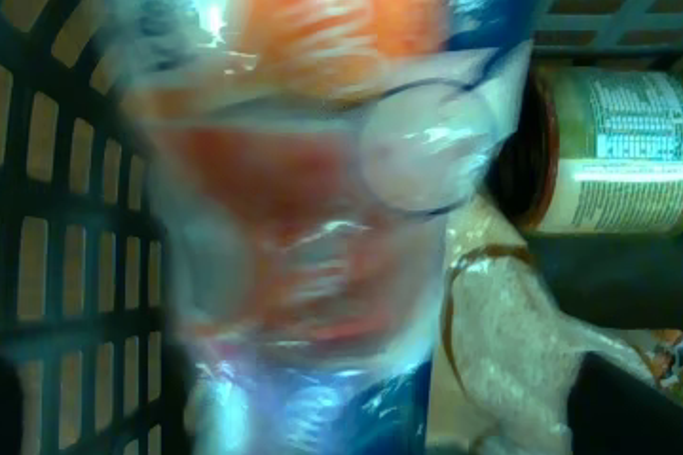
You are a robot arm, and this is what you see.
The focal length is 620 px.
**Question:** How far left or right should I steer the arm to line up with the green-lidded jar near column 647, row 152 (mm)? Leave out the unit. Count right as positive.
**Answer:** 115

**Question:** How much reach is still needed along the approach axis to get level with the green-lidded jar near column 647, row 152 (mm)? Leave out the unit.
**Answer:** 124

